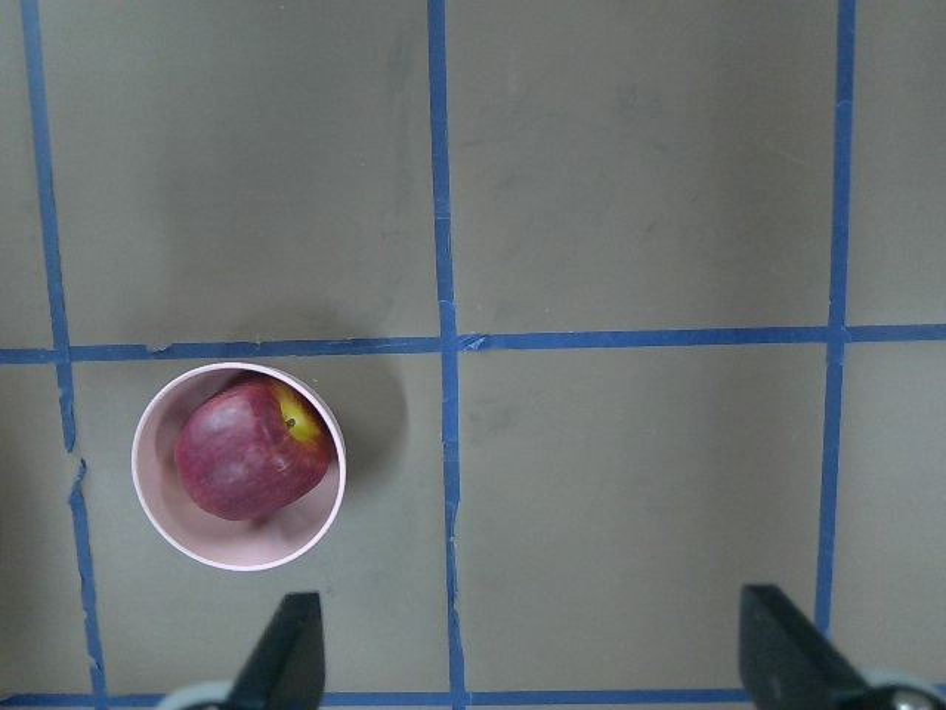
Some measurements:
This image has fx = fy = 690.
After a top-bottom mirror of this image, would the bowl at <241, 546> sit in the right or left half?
left
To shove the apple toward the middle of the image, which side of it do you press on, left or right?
left
